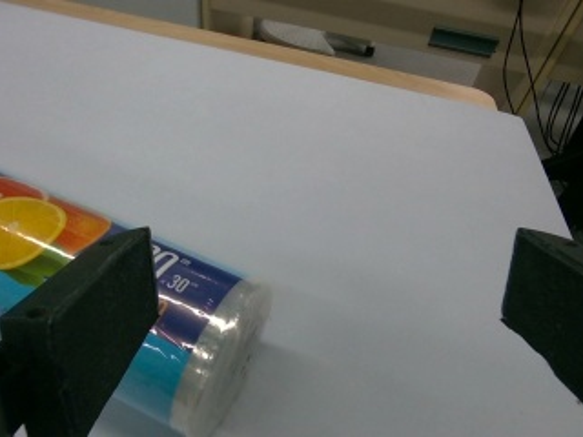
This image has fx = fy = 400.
Distance of the roll located at (40, 239) from the lens, in meters? Tell me briefly.
I'd estimate 0.133 meters.
Which of the spot at (133, 182) and the spot at (432, 325) is at the greater distance from the camera? Tell me briefly.
That would be the spot at (133, 182).
The spot at (117, 275) is less than 0.2 meters from camera, true? (yes/no)
Yes
Estimate the distance that separates the spot at (117, 275) and the roll located at (40, 239). (Unit: meters) Tell me briefly.
About 0.078 meters.
The spot at (137, 259) and the spot at (88, 201): which one is nearer to the camera? Tell me briefly.
That would be the spot at (137, 259).
If I drew a straight line from the spot at (88, 201) to the spot at (137, 259), how long would it be, in meters? Tell me briefly.
roughly 0.171 meters
I'm wondering how far the spot at (84, 217) is from the spot at (432, 325). (Unit: meters) Tell me briefly.
Approximately 0.161 meters.
